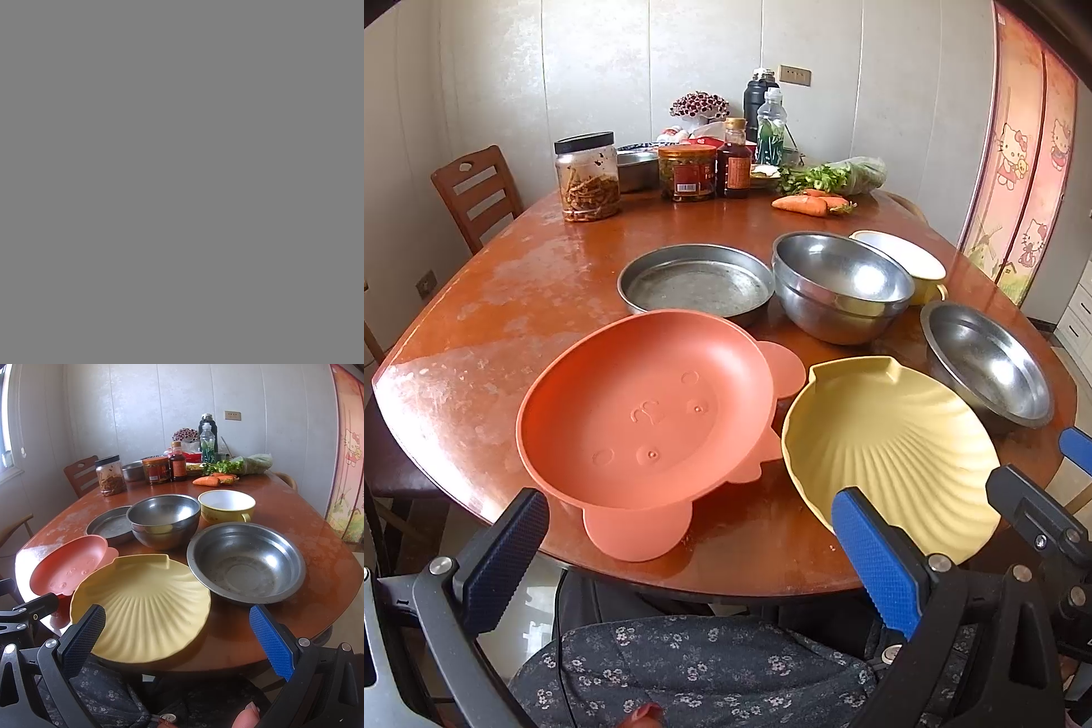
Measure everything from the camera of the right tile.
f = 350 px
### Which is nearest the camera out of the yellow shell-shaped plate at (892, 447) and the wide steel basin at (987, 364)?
yellow shell-shaped plate

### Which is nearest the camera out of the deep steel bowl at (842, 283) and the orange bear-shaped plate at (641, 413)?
orange bear-shaped plate

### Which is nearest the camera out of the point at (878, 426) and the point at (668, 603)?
point at (878, 426)

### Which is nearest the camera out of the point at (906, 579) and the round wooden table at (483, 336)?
point at (906, 579)

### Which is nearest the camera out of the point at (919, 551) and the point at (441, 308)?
point at (919, 551)

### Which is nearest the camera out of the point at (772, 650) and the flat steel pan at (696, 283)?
point at (772, 650)

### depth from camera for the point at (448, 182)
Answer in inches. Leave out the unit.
27.7

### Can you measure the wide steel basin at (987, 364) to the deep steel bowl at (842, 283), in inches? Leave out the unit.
6.6

